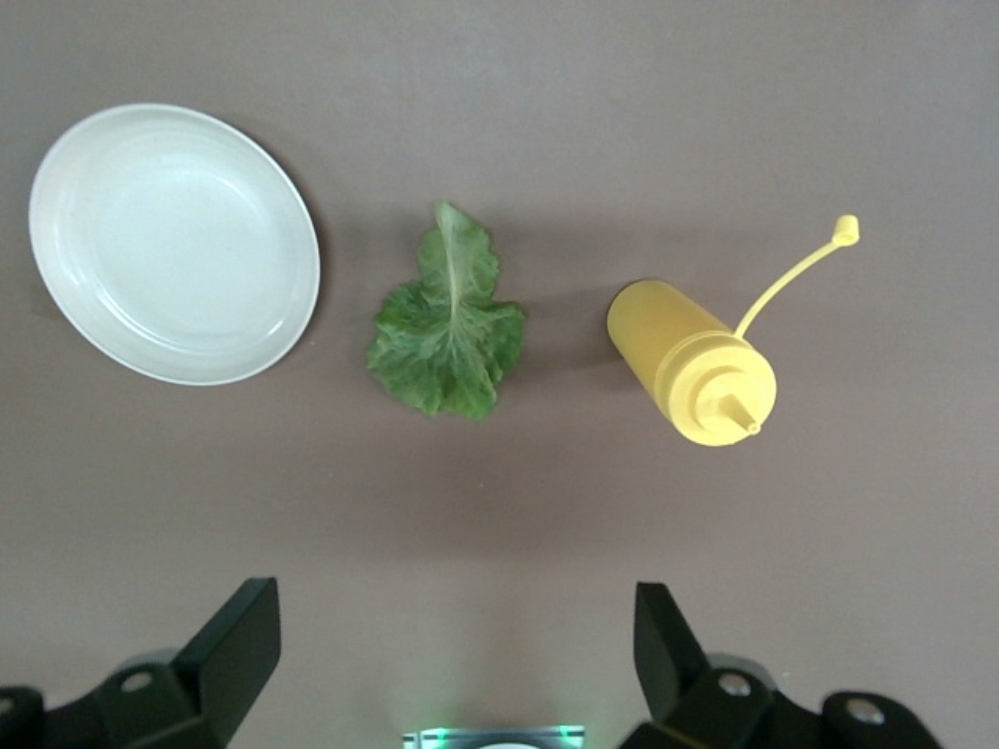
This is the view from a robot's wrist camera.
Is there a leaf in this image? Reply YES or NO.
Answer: YES
